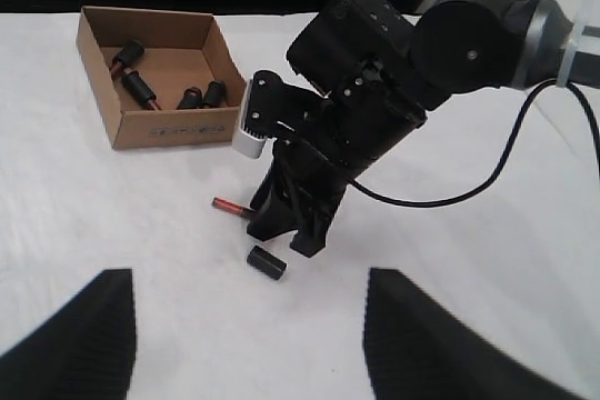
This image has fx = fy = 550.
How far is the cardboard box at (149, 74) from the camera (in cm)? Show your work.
True span ≈ 15.5 cm
Endpoints: (89, 78), (236, 70)
Span in pixels = √((236 − 89)² + (78 − 70)²) = 147 px
Distance from the camera = focal length × true span ÷ span in pixels = 550 × 15.5 ÷ 147 = 58.0 cm
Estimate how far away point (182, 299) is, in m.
0.456
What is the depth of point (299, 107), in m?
0.410
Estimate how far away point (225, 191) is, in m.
0.542
